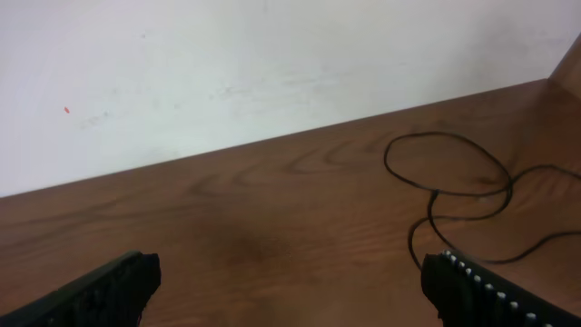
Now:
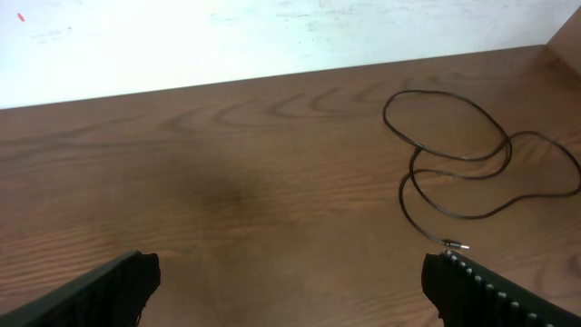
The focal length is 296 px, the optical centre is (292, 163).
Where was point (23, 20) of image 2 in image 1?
[68, 111]
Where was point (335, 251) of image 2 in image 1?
[361, 307]
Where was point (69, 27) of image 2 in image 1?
[106, 113]
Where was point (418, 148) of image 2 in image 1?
[433, 193]
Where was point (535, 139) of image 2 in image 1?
[555, 173]
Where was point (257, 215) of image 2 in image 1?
[280, 274]
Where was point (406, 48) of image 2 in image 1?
[410, 97]
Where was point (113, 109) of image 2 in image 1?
[141, 179]
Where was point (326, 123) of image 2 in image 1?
[340, 176]
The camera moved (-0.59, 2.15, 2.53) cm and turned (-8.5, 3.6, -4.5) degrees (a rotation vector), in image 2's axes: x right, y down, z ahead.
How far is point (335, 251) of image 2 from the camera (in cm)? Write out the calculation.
Match in image 1: (361, 307)
Lens distortion: small
Without the rotation = (361, 307) rotated by (8.5, -3.6, 4.5) degrees = (329, 259)
Parallax in y = 259 − 251 = 8 px, too small to triangulate
Depth ≈ 46.6 cm
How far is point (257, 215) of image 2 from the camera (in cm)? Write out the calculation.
Match in image 1: (280, 274)
Lens distortion: small
Without the rotation = (280, 274) rotated by (8.5, -3.6, 4.5) degrees = (256, 225)
Parallax in y = 225 − 215 = 10 px
Pixels from centre = 225 − 163 = 62 px
Depth = (focal length × move down − pixels from centre × move ahead) ÷ parallax = (296 × 2.15 − 62 × 2.53) ÷ 10 = (636.4 − 156.86) ÷ 10 = 479.54 ÷ 10 = 48.0 cm
